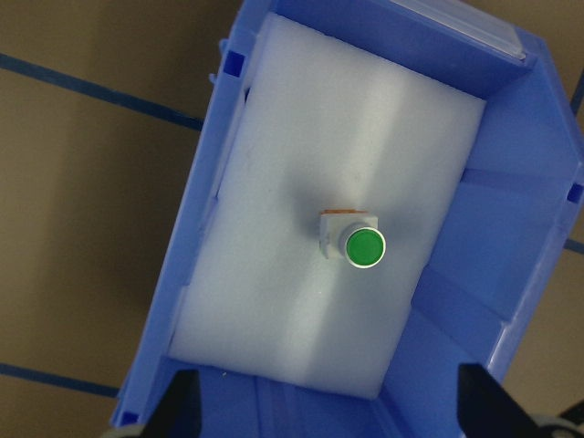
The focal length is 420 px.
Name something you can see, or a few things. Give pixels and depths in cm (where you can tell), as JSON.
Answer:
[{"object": "blue plastic bin", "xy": [224, 165]}, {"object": "small green-capped push button", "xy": [358, 242], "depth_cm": 33.0}]

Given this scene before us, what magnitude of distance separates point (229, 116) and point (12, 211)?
0.242 m

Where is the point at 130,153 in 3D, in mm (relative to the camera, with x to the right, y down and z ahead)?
(-143, -56, 366)

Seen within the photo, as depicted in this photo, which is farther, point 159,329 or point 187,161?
point 187,161

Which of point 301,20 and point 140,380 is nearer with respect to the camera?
point 140,380

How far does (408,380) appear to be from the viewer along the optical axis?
386 mm

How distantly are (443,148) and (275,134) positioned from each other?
5.96 inches

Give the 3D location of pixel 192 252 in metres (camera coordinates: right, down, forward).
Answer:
(-0.068, 0.022, 0.276)

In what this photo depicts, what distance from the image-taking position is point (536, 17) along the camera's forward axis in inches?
14.83

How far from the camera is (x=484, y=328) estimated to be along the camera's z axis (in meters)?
0.319

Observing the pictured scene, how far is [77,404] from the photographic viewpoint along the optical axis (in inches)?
15.72

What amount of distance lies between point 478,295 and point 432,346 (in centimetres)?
6.5

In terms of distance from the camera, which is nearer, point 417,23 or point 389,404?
point 417,23

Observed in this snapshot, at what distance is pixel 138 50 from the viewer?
35.2cm

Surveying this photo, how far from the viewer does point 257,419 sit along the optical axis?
1.148 feet

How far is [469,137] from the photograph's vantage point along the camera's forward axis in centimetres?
38.0

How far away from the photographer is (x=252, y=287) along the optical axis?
1.258 ft

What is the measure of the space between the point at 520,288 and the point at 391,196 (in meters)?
0.131
